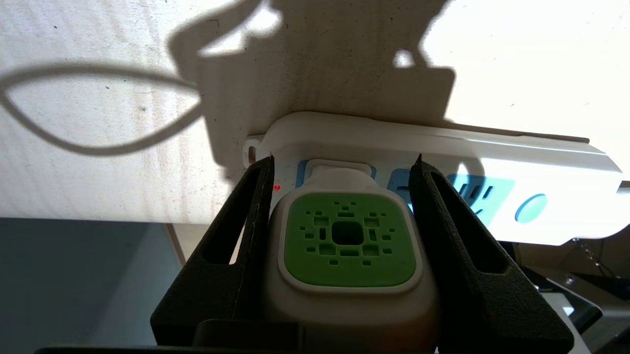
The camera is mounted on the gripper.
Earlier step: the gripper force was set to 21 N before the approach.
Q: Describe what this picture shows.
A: Two black gripper fingers are on either side of a white object with a green panel, over a white power strip with blue outlet areas on a pale surface.
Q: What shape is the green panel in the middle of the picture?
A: It is a square with rounded corners.
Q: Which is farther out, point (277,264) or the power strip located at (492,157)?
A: The power strip located at (492,157)
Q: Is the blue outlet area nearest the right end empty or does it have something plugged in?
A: It is empty, with its slots showing.
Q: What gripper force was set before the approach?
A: 21 N
